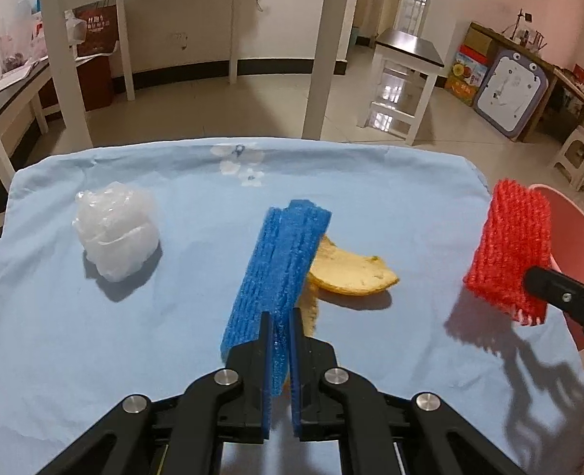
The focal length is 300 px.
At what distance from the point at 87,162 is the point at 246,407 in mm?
274

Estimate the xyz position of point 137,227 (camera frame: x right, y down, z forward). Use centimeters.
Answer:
(-9.8, -0.7, 16.9)

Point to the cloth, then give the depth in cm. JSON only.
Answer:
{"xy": [86, 334], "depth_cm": 15.0}

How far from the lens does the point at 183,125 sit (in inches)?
47.40

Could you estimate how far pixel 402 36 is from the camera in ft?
4.370

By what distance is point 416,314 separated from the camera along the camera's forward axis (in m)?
0.190

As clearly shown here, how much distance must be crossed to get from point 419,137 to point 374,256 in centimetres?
147.7

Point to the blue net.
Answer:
(279,271)

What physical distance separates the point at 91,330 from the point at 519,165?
2224 millimetres

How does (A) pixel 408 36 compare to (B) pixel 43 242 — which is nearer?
(B) pixel 43 242

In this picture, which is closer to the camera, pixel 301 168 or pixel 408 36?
pixel 301 168

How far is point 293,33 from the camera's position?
1.555 meters

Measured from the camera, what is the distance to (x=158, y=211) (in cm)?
22.2

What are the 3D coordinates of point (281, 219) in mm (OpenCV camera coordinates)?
(-5, -8, 133)

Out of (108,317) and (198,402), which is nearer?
(198,402)

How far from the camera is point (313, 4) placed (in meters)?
1.426

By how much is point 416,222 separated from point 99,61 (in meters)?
1.672

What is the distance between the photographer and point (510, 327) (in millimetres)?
185

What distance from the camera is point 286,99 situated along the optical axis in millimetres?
1474
